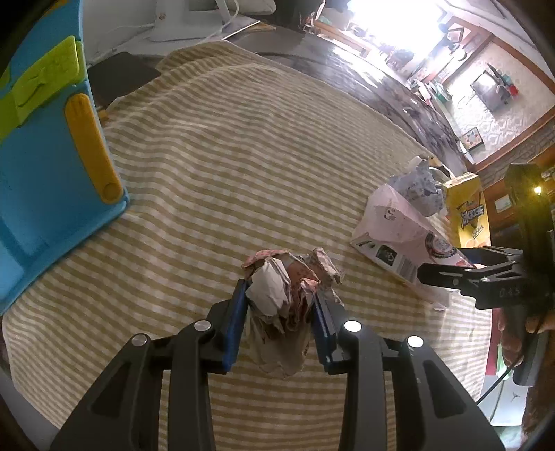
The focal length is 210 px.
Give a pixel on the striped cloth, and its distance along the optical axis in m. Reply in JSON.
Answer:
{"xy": [243, 146], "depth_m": 0.181}

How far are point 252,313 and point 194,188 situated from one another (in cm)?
10.4

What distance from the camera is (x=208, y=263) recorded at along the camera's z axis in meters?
0.142

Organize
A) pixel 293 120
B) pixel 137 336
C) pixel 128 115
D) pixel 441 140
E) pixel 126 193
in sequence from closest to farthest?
1. pixel 137 336
2. pixel 126 193
3. pixel 128 115
4. pixel 293 120
5. pixel 441 140

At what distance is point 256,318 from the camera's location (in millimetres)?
106

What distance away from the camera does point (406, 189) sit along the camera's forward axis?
209 mm

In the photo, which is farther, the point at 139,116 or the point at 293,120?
the point at 293,120

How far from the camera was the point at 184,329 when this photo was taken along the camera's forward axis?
71 mm

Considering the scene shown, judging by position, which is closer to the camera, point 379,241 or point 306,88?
point 379,241

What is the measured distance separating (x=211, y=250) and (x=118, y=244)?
71mm

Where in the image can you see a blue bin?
(45,167)

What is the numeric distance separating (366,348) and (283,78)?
317 millimetres

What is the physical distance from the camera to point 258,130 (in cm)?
19.3

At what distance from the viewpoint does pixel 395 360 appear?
0.062m

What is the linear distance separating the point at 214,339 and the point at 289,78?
12.54 inches

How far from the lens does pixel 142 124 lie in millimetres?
154

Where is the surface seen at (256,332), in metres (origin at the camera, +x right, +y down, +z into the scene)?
(-0.011, 0.053, 0.106)

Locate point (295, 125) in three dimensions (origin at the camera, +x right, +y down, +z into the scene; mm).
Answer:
(20, -118, 212)

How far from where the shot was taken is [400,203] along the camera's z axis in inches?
6.55

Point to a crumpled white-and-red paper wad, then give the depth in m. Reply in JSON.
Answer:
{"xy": [283, 295], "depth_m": 0.099}
